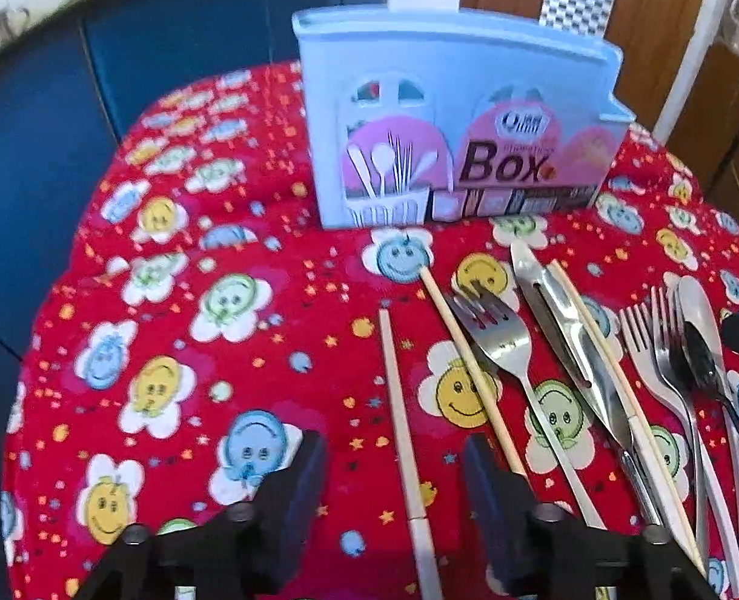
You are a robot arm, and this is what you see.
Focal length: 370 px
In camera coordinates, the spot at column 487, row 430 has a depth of 0.132m.
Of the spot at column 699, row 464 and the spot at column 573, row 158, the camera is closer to the spot at column 699, row 464.
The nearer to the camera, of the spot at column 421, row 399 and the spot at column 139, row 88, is the spot at column 421, row 399.
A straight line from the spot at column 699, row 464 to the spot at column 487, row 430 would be 0.108m long.
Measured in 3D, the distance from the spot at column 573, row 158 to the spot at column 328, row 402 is 0.184m.
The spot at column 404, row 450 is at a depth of 0.124m.
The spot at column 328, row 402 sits 0.140m from the camera.
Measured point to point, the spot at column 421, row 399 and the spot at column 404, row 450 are 0.023m apart.
